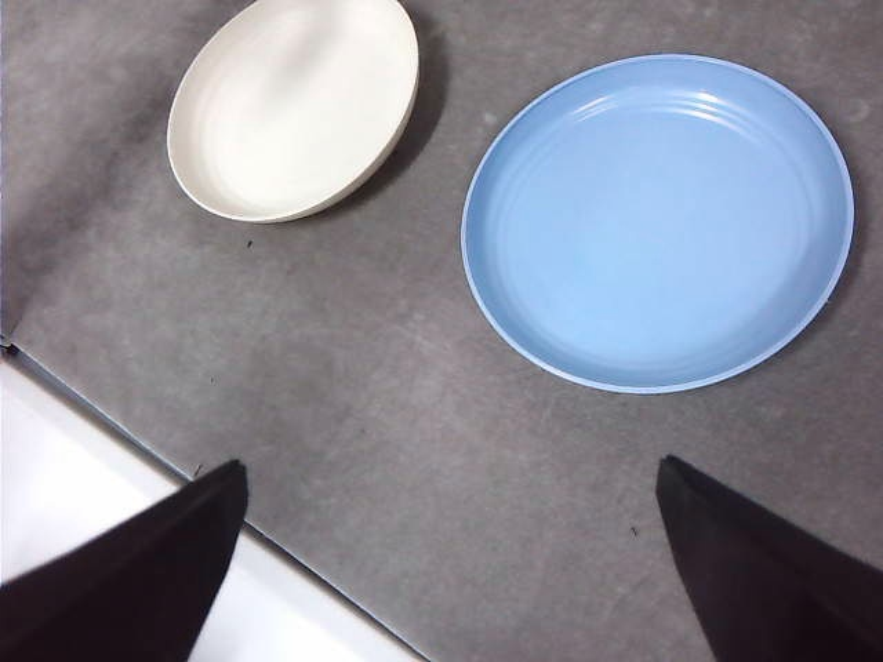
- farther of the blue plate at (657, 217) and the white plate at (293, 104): the white plate
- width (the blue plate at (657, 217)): 20 cm
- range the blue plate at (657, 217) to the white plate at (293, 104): 28 cm
